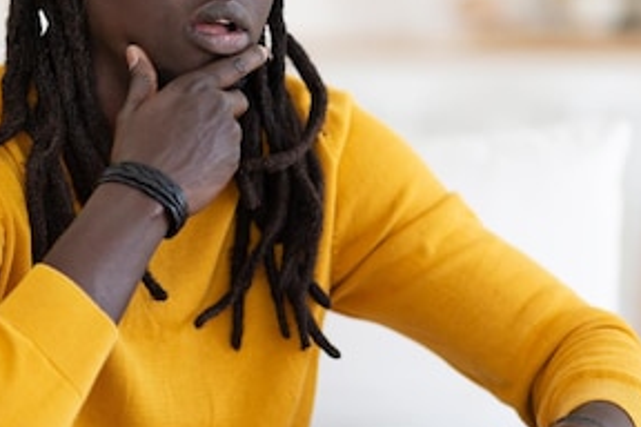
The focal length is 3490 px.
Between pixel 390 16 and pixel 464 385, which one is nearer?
pixel 464 385

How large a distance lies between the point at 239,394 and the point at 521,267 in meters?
0.31

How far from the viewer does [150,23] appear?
8.83 ft

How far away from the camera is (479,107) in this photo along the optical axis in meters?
7.68

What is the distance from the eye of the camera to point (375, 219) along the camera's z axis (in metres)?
2.99

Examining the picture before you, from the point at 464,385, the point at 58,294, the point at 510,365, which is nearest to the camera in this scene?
the point at 58,294

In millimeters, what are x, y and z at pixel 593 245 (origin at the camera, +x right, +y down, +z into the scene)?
(296, 35, 3786)

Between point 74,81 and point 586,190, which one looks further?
point 586,190

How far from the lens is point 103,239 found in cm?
246

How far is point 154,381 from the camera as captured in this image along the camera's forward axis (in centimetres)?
272

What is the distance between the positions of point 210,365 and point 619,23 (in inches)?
303

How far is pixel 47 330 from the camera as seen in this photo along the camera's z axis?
237 cm

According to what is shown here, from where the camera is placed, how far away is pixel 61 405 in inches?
92.9

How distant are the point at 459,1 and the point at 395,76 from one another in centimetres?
184

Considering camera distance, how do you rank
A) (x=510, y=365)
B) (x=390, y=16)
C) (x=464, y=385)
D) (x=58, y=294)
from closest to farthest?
(x=58, y=294), (x=510, y=365), (x=464, y=385), (x=390, y=16)

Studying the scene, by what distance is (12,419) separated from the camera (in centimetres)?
233

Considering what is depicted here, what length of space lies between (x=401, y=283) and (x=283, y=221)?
0.17m

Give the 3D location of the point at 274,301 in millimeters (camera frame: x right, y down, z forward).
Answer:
(-37, 72, 2859)

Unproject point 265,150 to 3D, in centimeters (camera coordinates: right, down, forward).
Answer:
(-5, -5, 291)

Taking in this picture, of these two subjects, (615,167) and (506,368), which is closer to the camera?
(506,368)

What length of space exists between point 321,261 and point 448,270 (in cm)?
11

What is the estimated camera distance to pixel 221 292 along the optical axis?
2826 mm

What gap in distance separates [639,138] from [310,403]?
452cm
